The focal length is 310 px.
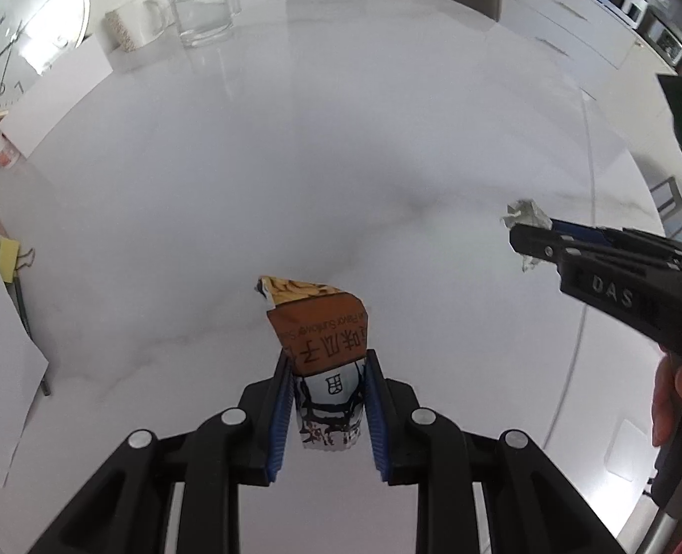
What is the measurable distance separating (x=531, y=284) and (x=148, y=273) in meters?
0.295

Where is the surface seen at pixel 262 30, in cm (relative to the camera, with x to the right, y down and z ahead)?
(-10.5, -35.4, 32.6)

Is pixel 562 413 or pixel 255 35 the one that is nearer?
pixel 562 413

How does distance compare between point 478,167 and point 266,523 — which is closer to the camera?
point 266,523

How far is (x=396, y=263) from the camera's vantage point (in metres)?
0.211

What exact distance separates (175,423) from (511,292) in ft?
0.841

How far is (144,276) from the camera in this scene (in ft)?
0.643

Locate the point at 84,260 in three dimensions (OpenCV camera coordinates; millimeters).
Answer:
(-218, -16, 197)

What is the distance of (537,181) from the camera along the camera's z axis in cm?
25.3

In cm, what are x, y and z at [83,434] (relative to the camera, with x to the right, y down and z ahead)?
(-19.5, 11.9, 14.9)

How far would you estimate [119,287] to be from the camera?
0.629 ft

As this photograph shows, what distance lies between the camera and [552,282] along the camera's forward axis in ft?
0.711

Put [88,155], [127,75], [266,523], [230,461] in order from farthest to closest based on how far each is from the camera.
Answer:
[127,75], [88,155], [266,523], [230,461]

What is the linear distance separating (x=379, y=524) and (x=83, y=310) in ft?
0.887

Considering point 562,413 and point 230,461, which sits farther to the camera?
point 562,413

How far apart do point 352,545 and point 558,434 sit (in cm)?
17.4

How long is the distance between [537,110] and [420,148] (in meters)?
0.226

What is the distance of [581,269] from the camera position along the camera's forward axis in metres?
0.091

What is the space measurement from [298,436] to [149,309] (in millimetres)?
135

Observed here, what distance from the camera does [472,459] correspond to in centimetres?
6.3

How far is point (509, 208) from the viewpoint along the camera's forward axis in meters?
0.177

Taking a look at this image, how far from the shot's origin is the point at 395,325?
0.645 feet

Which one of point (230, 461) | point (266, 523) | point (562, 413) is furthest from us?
point (562, 413)
